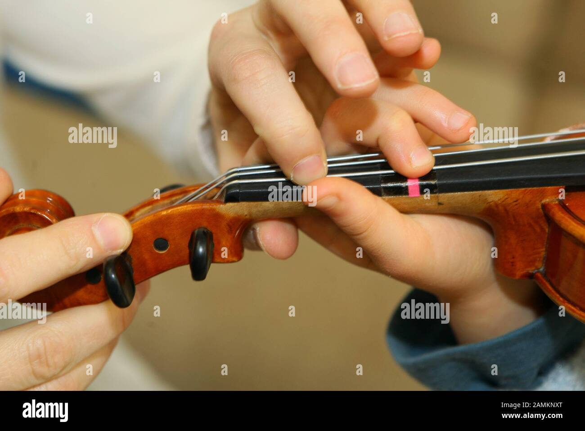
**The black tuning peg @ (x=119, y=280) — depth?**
0.27 m

